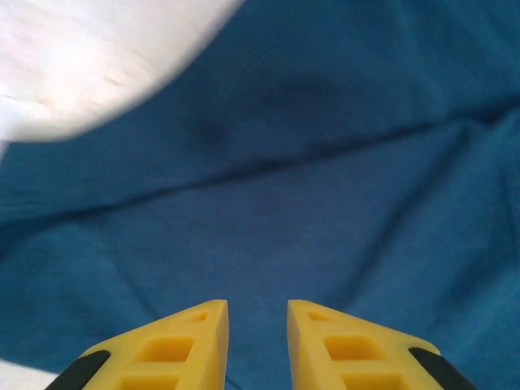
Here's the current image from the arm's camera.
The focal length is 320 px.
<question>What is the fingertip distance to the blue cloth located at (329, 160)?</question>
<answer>Distance is 2.9 inches.</answer>
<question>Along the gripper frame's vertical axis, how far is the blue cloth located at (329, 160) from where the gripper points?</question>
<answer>It's 1.0 inches up in the gripper's frame.</answer>
